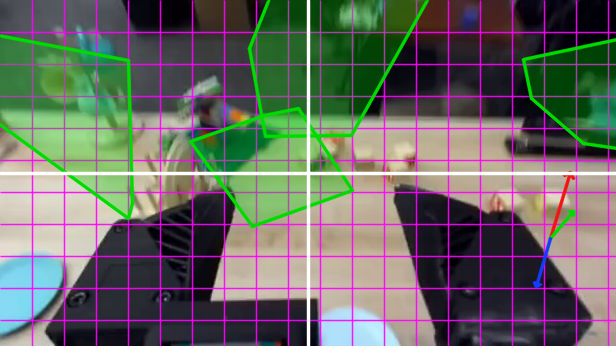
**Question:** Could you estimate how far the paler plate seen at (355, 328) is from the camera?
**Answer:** Around 0.41 m

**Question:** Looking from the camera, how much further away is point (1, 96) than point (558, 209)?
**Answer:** Around 1.94 m

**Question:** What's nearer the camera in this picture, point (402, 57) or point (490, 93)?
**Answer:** Point (490, 93)

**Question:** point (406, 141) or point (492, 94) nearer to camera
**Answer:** Point (406, 141)

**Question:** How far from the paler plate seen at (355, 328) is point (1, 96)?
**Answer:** Around 3.09 m

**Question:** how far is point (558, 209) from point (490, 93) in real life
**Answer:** Around 1.96 m

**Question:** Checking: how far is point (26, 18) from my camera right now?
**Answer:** Around 3.45 m

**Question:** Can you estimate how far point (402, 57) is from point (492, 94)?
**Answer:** Around 0.70 m

